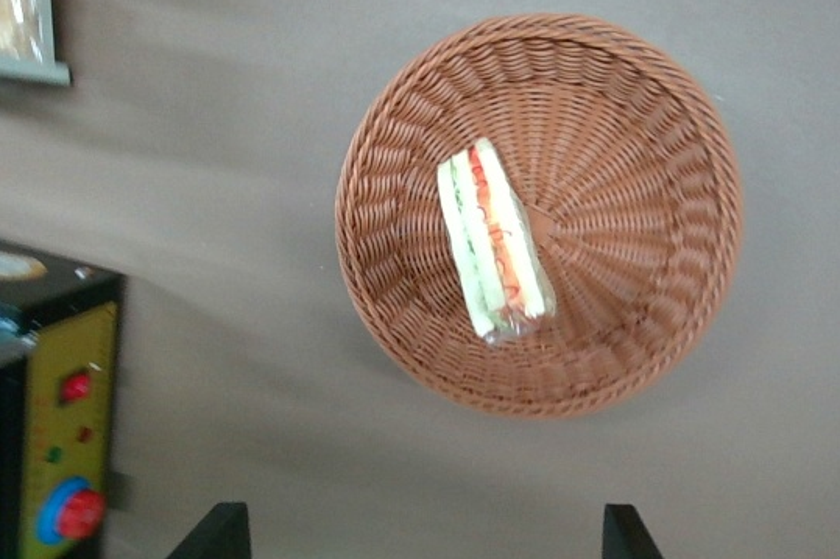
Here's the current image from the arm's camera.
### By how much, and which way, is the reddish-brown wicker basket at pixel (613, 144) off to the side of the gripper? Round it. Use a full sentence.
The sideways correction needed to align the end effector with the reddish-brown wicker basket at pixel (613, 144) is 5 in right.

### Tell me the along-axis distance from the gripper's tips to the reddish-brown wicker basket at pixel (613, 144). Round it. Use a full sentence.
The approach-axis offset between the TCP and the reddish-brown wicker basket at pixel (613, 144) is 13 in.

### on the wrist cam picture how far up or down is the reddish-brown wicker basket at pixel (613, 144) from where the fingers aim
Round it. Use a full sentence.
Aligning the fingers with the reddish-brown wicker basket at pixel (613, 144), as seen in the wrist camera, takes a vertical move of 5 in up.

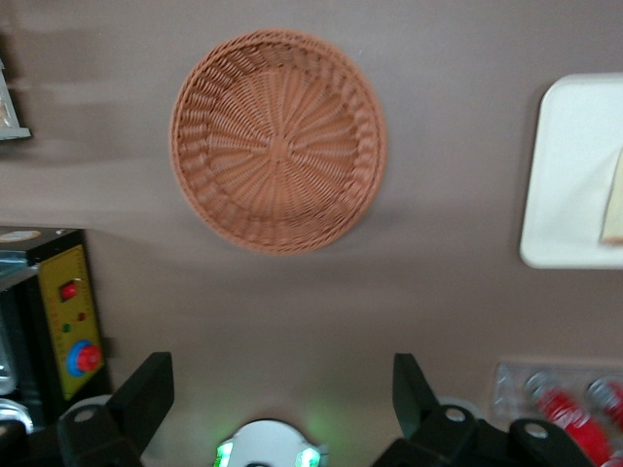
### Tell me the along-axis distance from the gripper's tips to the reddish-brown wicker basket at pixel (279, 153). Round it. Use a full sentence.
The approach-axis offset between the TCP and the reddish-brown wicker basket at pixel (279, 153) is 16 in.

### on the wrist cam picture how far up or down is the reddish-brown wicker basket at pixel (279, 153) from where the fingers aim
Round it. Use a full sentence.
Aligning the fingers with the reddish-brown wicker basket at pixel (279, 153), as seen in the wrist camera, takes a vertical move of 4 in up.

